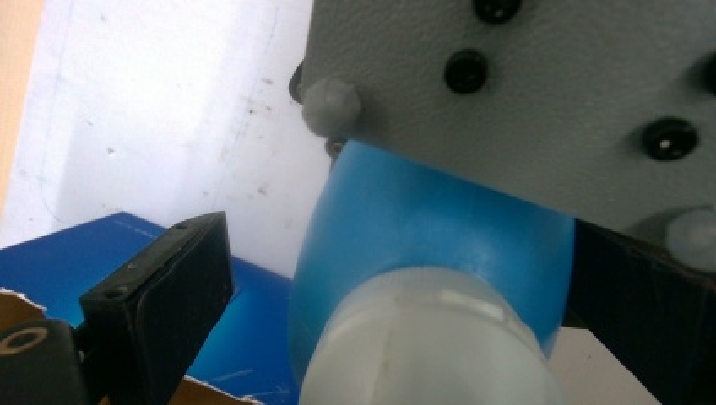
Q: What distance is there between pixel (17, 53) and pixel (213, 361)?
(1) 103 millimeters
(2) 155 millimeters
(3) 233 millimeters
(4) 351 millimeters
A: 4
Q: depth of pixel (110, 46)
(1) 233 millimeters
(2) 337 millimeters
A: 2
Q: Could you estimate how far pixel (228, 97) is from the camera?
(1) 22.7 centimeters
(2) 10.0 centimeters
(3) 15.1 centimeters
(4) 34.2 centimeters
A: 4
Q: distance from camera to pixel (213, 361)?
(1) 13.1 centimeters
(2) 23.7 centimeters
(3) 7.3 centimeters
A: 2
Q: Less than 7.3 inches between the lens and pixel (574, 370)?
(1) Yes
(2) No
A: 2
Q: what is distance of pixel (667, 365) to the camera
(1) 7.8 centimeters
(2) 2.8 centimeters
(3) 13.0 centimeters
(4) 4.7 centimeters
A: 1
